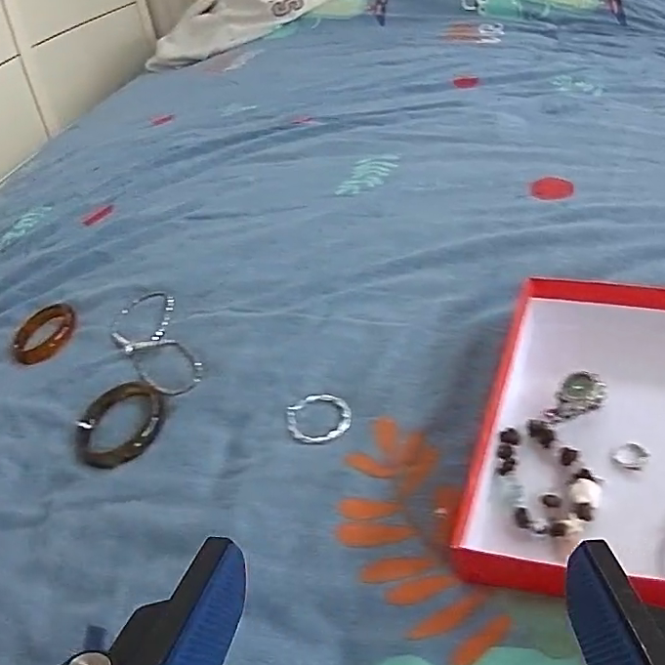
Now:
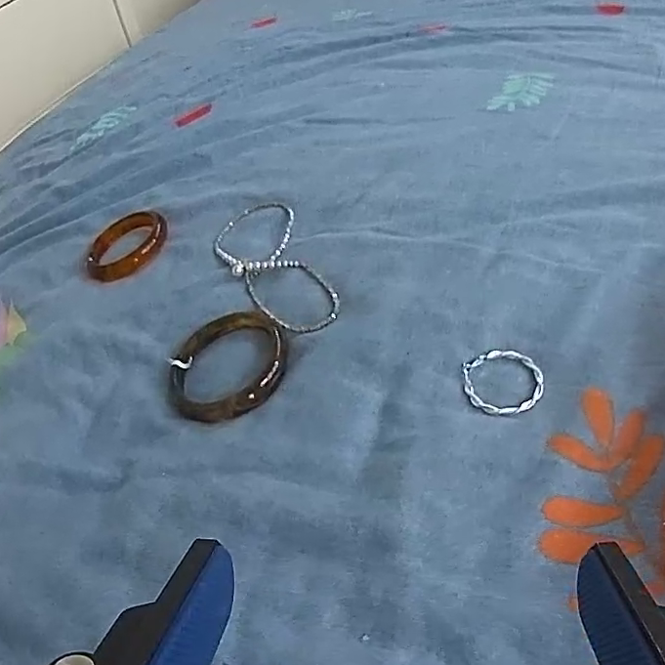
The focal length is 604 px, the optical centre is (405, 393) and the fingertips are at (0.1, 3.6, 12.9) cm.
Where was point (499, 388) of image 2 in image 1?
[314, 423]
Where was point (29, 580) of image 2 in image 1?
out of view
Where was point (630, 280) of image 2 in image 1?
[427, 329]
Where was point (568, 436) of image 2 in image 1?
[361, 453]
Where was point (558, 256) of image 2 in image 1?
[371, 316]
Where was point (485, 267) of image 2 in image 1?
[312, 331]
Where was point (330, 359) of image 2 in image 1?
[192, 413]
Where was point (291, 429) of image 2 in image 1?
[162, 466]
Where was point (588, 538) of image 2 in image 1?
[376, 528]
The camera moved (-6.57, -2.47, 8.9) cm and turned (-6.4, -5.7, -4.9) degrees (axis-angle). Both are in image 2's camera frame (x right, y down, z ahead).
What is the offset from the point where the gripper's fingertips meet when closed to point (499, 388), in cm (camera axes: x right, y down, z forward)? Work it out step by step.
Match in image 1: (314, 423)
Lens distortion: small
Corrected for the turn = (314, 423) rotated by (6.4, 5.7, 4.9) degrees = (375, 350)
Shift in x = 375 − 499 = -124 px
Pixels from centre = 375 − 405 = -30 px
Depth = (focal length × move right − pixels from centre × move ahead) ÷ shift = (604 × (-6.57) − (-30) × 8.9) ÷ (-124) = (-3968.28 − (-267)) ÷ (-124) = -3701.28 ÷ (-124) = 29.8 cm
Right of the camera = (x − centre x) × depth ÷ focal length = (499 − 405) × 29.8 ÷ 604 = 4.6 cm
Down from the camera = (y − centre y) × depth ÷ focal length = (388 − 393) × 29.8 ÷ 604 = -0.2 cm
From the fingertips = (right, down, depth) − fingertips = (4.6, -0.2, 29.8) − (0.1, 3.6, 12.9) = (4.5, -3.8, 16.9) cm
Between the fingers? no
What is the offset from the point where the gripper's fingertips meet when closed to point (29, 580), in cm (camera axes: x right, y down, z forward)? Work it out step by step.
Match in image 1: out of view, so can't triangulate
Estimated depth ≈ 27.2 cm
Right of the camera ≈ -20.5 cm
Down from the camera ≈ 10.2 cm
From the fingertips = (right, down, depth) − fingertips = (-20.5, 10.2, 27.2) − (0.1, 3.6, 12.9) = (-20.6, 6.6, 14.3) cm
Between the fingers? no
